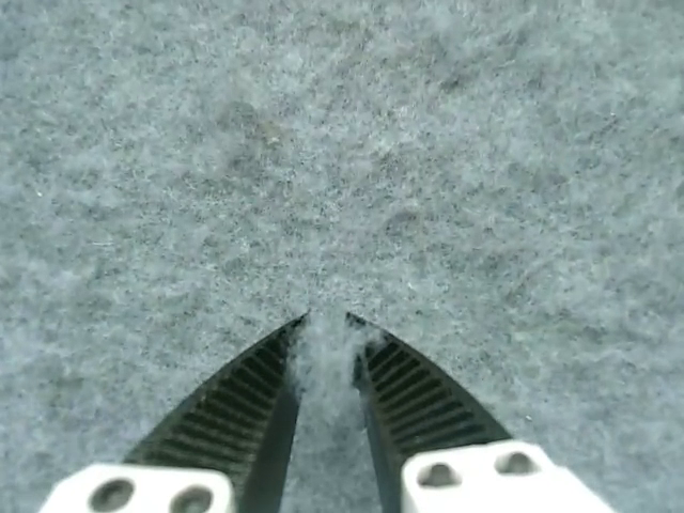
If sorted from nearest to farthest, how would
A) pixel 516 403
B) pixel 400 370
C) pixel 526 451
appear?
pixel 526 451, pixel 400 370, pixel 516 403

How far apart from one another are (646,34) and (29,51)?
0.185m

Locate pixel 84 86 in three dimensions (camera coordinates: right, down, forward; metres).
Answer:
(-0.078, -0.051, 0.147)

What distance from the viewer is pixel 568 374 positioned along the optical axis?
0.131 metres

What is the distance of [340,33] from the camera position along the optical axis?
144 mm

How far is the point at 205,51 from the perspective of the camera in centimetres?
14.6

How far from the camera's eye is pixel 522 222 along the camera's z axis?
0.136m

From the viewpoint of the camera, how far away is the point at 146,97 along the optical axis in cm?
14.5

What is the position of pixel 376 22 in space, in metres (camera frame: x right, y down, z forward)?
(0.010, -0.069, 0.144)

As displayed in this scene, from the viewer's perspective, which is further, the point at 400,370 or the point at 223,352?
the point at 223,352

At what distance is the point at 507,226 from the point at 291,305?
0.065 m

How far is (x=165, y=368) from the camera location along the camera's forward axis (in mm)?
137

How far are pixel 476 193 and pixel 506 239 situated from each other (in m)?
0.015

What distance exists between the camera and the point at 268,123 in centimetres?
14.3

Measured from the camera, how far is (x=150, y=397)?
136 millimetres

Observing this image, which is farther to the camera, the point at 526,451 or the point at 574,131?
the point at 574,131

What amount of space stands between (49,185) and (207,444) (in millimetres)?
102

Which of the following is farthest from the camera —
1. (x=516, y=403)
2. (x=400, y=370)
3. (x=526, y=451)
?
(x=516, y=403)

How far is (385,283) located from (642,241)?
72mm

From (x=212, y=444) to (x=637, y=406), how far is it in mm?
112

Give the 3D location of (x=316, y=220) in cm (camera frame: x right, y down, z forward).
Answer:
(-0.7, -1.0, 13.9)

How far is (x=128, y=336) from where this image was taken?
0.454ft

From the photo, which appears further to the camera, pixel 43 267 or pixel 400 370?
pixel 43 267
